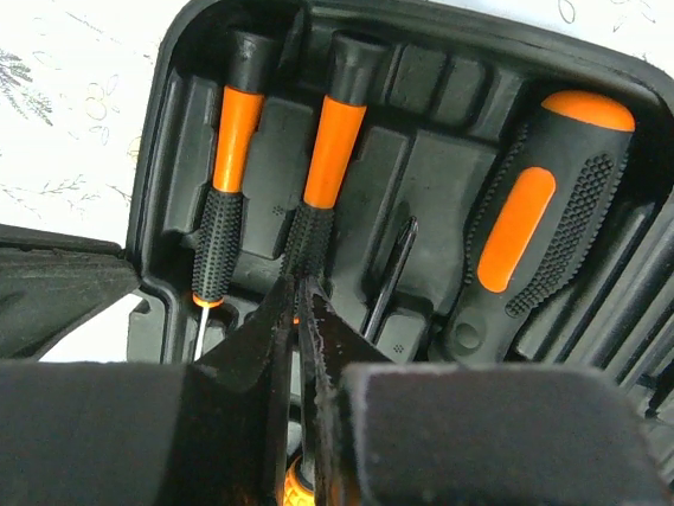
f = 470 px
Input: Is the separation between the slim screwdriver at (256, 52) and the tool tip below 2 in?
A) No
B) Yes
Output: A
